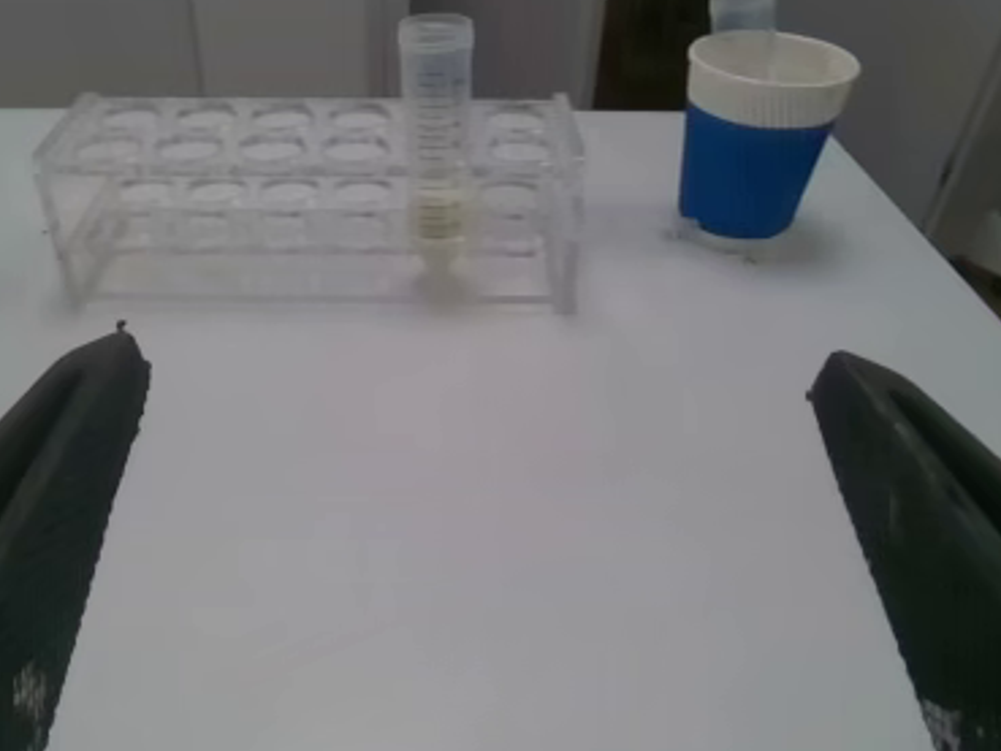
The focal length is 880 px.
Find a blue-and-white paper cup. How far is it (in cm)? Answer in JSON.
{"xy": [788, 90], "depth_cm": 39.3}
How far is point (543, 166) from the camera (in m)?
0.381
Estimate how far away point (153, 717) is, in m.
0.256
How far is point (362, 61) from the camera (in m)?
1.086
